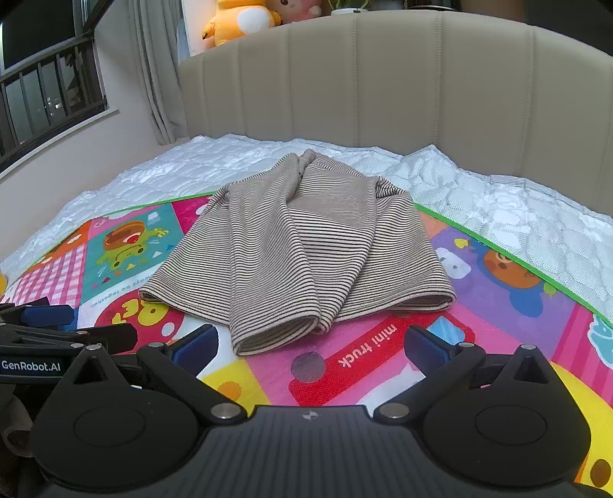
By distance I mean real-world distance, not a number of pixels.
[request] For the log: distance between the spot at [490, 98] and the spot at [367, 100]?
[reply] About 261 millimetres.
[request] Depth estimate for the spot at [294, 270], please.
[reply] Depth: 244 millimetres.
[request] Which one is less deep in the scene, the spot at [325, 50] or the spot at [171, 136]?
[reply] The spot at [325, 50] is closer to the camera.
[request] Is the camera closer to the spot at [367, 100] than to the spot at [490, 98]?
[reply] No
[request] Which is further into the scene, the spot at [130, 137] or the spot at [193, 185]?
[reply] The spot at [130, 137], it's more distant.
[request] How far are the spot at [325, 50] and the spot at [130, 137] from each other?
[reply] It comes to 1476 millimetres.
